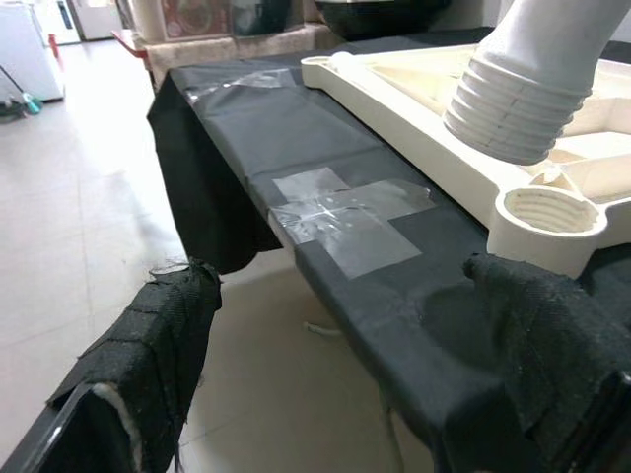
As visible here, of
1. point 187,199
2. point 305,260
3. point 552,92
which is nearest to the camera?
point 552,92

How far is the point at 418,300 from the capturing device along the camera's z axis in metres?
0.219

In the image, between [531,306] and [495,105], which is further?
[495,105]

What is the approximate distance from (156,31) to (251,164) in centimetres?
88.9

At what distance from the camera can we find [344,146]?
40.1 cm

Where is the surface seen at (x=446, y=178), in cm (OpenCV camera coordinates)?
(9.9, -4.4, 30.8)

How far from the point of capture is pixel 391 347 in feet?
0.640

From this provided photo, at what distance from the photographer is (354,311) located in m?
0.217

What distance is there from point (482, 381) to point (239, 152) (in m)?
0.316

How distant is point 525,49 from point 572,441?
17.1 centimetres

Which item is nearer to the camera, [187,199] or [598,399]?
[598,399]

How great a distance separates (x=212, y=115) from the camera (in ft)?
1.664

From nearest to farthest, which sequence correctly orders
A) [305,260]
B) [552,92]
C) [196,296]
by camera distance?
[196,296] < [552,92] < [305,260]

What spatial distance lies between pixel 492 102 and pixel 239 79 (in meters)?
0.541

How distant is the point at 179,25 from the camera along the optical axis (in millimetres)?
1032

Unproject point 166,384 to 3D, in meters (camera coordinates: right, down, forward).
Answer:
(-0.028, 0.027, 0.073)

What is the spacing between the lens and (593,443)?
6.3 centimetres

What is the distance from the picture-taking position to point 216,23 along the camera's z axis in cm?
105.9

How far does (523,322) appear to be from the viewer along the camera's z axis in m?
0.080

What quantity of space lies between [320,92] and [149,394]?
546 millimetres

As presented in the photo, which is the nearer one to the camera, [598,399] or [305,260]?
[598,399]

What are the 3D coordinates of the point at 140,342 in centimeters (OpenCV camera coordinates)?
(-3.0, 1.8, 6.7)

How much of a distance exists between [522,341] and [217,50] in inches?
45.43
